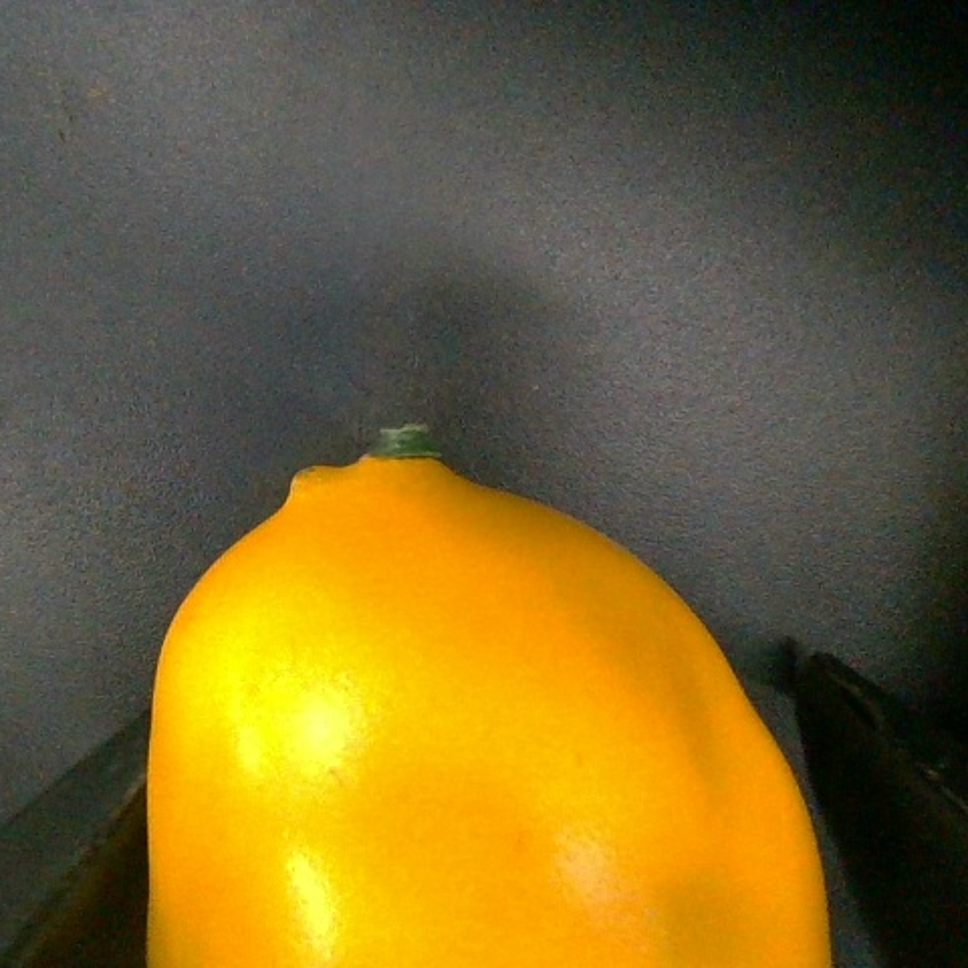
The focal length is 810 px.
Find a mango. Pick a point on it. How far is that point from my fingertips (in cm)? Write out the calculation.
Where the fingertips would meet: at (518, 673), depth ≈ 10.0 cm
Mango: at (482, 809), depth ≈ 5.9 cm
Ahead = object depth - fingertip depth = 5.9 - 10.0 = -4.1 cm
Right of the fingertips ≈ -0.6 cm
Down from the fingertips ≈ 0.1 cm
Straight-line distance = sqrt(ahead^2 + right^2 + down^2) = sqrt((-4.1)^2 + (-0.6)^2 + 0.1^2) = 4.1 cm
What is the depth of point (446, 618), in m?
0.064
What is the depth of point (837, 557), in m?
0.104
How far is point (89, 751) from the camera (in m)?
0.109
